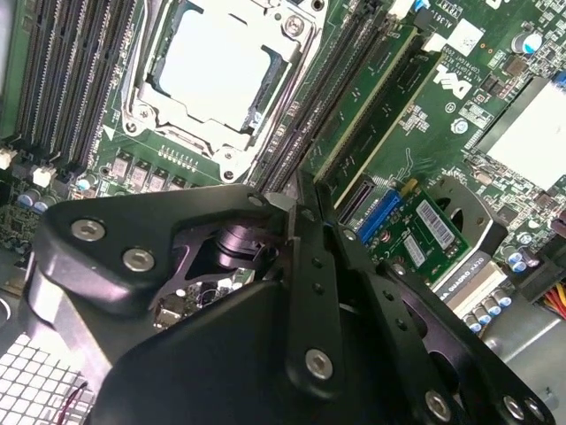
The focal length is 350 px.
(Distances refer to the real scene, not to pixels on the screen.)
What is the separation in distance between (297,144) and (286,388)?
5.51 inches

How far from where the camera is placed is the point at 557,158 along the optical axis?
17.7 centimetres

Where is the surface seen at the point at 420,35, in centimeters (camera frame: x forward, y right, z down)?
(14.8, 5.9, -7.4)

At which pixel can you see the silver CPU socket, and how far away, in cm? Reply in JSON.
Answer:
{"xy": [217, 66], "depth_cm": 16.1}

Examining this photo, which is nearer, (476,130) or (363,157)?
(363,157)

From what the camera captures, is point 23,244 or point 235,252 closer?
point 235,252

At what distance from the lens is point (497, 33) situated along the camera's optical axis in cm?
15.9

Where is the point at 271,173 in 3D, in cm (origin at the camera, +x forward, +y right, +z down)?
(19.3, -0.6, -2.0)

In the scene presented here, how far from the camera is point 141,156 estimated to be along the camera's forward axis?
0.190 m

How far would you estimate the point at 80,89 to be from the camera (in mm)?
169

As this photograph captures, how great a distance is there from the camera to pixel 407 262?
0.161 m

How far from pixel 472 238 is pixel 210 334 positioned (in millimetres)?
111

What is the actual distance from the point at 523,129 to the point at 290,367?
171mm

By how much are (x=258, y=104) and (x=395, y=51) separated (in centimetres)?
6.6

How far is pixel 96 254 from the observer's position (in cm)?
6.9

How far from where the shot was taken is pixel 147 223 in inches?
3.27

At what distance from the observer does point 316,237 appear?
11.8 cm

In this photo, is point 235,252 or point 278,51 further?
point 278,51
